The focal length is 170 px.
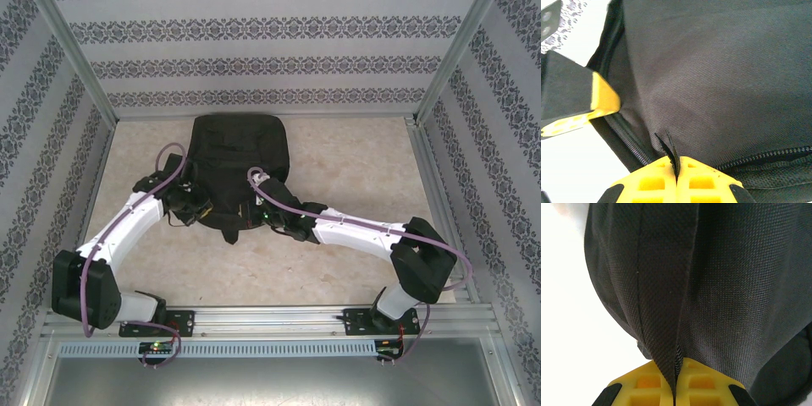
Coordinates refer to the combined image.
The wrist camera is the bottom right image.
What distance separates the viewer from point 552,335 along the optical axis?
16.9cm

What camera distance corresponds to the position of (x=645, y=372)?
0.07 metres

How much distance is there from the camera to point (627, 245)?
0.183ft

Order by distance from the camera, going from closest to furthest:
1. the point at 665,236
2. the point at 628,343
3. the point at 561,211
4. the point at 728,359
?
the point at 665,236 < the point at 728,359 < the point at 561,211 < the point at 628,343

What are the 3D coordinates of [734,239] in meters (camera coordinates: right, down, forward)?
(0.025, -0.027, 0.068)

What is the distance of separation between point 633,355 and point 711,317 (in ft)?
0.54

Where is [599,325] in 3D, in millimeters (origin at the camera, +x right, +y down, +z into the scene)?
(-83, 22, 186)

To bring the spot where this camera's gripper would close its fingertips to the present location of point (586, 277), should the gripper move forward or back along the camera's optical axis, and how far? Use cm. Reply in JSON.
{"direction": "forward", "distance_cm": 7.0}

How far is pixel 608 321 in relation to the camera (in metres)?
0.19

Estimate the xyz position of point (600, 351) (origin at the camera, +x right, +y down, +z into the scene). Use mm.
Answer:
(-87, 55, 198)

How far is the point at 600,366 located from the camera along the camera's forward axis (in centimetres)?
20.5

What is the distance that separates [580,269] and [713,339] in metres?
0.14

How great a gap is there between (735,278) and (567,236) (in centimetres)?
14.9

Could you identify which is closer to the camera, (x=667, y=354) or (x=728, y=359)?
(x=667, y=354)

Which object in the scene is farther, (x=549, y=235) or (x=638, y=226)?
(x=549, y=235)

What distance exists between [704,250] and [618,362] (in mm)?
191

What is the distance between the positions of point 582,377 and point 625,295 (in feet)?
0.62

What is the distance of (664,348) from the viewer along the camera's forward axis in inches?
2.42

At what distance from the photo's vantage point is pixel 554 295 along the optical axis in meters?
0.16

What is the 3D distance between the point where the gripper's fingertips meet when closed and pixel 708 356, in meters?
0.02

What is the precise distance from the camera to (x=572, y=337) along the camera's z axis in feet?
0.58

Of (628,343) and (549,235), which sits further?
(628,343)

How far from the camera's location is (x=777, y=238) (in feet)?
0.22

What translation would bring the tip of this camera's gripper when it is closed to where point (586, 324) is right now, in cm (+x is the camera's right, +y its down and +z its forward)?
(-9.5, -1.4, 8.6)

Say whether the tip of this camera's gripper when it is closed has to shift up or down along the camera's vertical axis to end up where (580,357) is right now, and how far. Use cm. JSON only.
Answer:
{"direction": "down", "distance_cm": 2.6}

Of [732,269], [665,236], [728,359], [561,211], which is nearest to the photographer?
[665,236]
